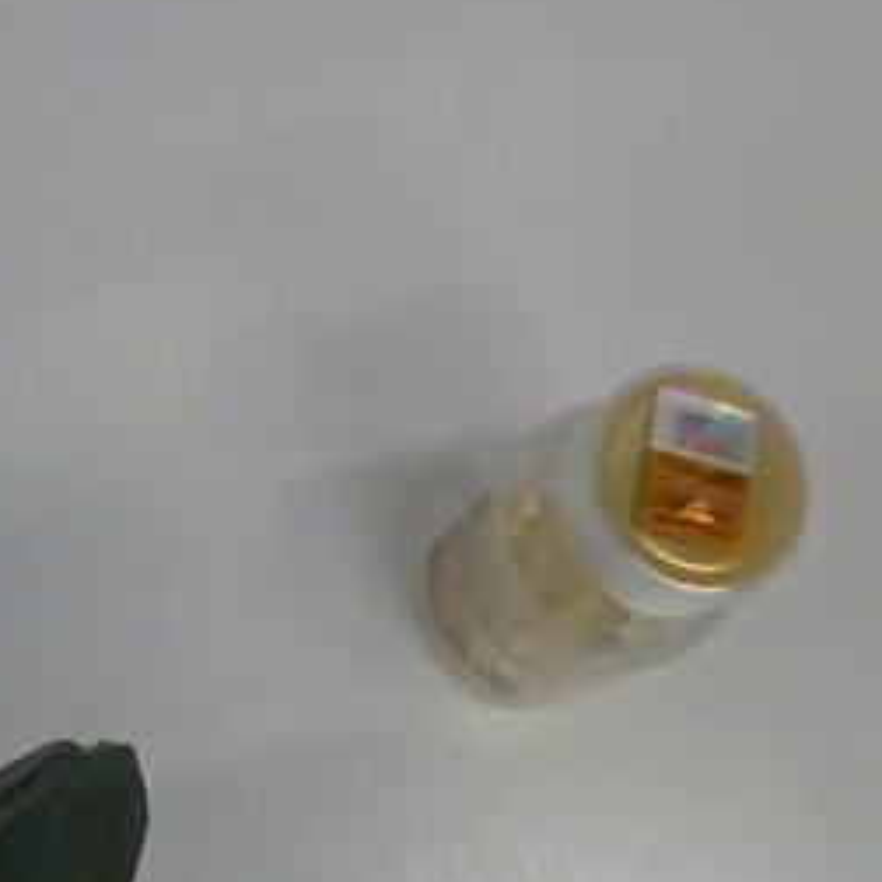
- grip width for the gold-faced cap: 0.036m
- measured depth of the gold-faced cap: 0.222m
